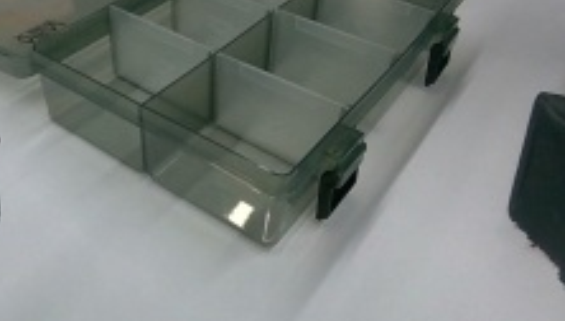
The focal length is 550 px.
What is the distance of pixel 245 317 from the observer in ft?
0.64

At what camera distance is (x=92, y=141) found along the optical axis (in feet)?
0.79

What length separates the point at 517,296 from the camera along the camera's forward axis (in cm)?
21.8

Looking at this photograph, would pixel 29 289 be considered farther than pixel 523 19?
No

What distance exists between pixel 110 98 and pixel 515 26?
0.28 meters

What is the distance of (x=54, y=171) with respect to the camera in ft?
0.76

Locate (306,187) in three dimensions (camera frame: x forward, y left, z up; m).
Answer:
(0.206, -0.008, -0.010)

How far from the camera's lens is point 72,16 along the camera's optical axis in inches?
12.45

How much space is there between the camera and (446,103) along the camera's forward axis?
0.30 meters

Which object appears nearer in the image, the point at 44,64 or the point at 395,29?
the point at 44,64

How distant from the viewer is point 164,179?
227 millimetres

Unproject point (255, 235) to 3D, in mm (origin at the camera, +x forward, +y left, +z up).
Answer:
(215, 11, -29)

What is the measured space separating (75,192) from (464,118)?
0.639ft

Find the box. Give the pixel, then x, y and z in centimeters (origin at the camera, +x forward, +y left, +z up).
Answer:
[235, 70], at (23.5, 2.1, 3.9)

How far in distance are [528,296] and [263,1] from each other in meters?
0.20

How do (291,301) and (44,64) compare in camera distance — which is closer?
(291,301)

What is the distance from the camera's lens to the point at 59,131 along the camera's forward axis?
0.820 ft

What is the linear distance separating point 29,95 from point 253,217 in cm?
14.0
